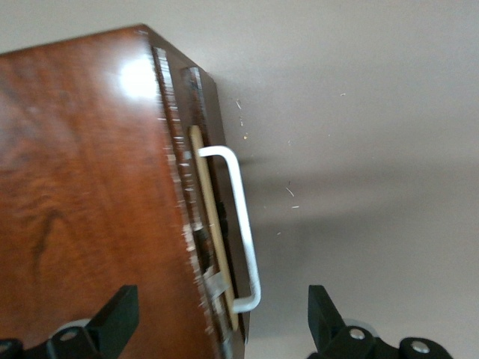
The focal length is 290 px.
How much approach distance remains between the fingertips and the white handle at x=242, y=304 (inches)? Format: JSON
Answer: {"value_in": 4.6}
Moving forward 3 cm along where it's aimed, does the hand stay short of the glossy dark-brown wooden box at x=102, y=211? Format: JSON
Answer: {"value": true}
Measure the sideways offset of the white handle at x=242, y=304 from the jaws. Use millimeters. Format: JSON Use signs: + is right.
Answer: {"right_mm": 10}
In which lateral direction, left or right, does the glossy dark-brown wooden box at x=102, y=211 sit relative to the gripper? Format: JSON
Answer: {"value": "left"}
